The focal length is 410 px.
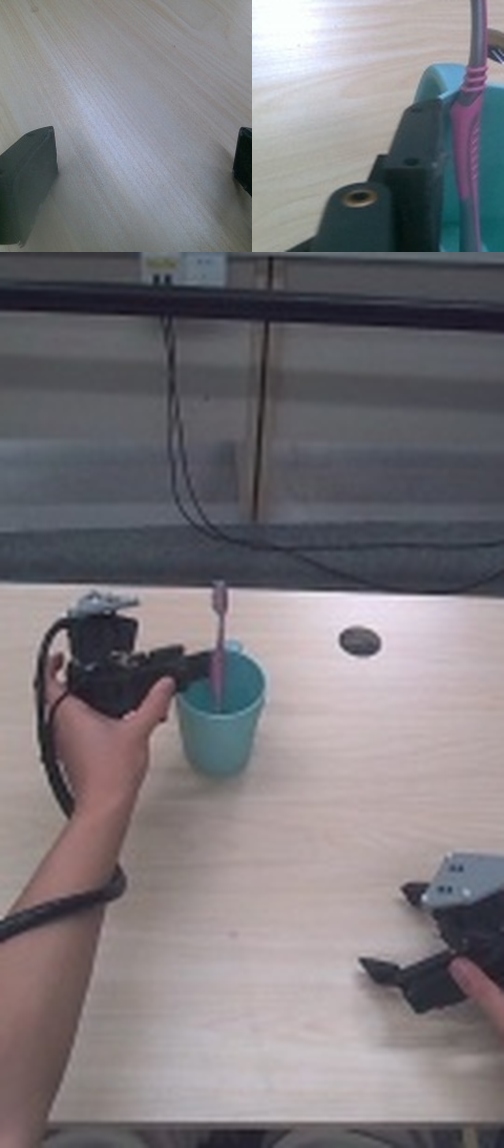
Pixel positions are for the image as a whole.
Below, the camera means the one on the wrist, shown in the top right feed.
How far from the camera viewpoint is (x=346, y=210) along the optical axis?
68 millimetres

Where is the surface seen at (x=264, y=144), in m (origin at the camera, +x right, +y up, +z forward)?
(-0.059, -0.010, 0.235)

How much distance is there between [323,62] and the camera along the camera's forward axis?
0.943 ft

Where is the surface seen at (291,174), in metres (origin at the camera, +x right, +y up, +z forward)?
(-0.043, -0.025, 0.226)

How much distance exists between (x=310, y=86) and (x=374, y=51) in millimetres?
62

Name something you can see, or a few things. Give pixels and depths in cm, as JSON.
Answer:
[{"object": "pink toothbrush", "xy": [469, 120], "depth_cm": 12.5}]

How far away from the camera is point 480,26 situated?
110 millimetres

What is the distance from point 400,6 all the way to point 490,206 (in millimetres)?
224

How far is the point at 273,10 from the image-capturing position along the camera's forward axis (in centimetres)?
31.2

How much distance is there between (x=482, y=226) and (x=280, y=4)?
0.734ft

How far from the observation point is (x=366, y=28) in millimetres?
323

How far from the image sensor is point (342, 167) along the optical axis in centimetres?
23.5

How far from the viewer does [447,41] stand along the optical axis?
1.106 feet

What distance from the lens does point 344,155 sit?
0.240 meters

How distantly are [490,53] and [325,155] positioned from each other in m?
0.183
